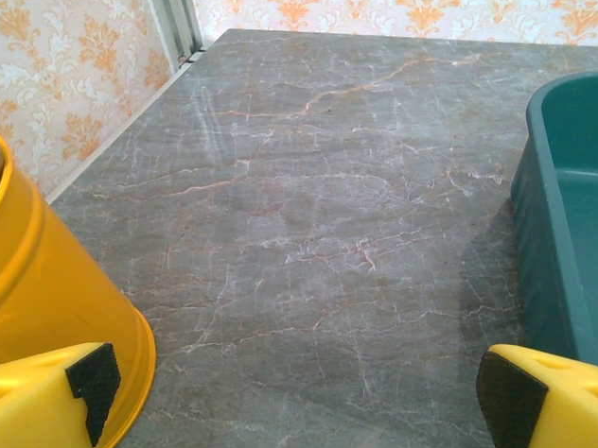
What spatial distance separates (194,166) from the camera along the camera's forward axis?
278 millimetres

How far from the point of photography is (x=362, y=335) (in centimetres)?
18.2

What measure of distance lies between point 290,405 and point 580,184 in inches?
8.61

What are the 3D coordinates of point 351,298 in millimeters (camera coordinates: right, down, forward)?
(28, 39, 196)

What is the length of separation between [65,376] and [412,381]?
0.14 m

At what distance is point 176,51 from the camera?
0.46 metres

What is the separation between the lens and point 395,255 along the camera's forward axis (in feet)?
0.70

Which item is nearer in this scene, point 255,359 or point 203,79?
point 255,359

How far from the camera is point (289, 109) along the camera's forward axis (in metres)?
0.32

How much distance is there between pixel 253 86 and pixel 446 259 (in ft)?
0.80

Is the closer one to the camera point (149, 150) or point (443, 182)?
point (443, 182)

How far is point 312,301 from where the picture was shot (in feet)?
0.65

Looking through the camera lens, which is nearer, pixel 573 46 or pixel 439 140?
pixel 439 140

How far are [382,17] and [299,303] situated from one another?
34.3cm

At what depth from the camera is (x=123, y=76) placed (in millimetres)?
399

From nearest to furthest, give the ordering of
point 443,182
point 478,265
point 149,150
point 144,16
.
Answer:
point 478,265, point 443,182, point 149,150, point 144,16

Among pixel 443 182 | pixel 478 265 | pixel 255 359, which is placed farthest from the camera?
pixel 443 182

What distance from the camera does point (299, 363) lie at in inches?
6.88

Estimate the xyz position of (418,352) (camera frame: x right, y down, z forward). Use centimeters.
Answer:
(5.6, 6.0, 17.5)

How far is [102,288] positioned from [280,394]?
0.290 ft

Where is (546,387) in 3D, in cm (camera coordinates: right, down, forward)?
(4.7, 3.1, 7.1)

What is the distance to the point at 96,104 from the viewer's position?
1.214 feet

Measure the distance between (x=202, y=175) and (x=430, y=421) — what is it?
20.8cm
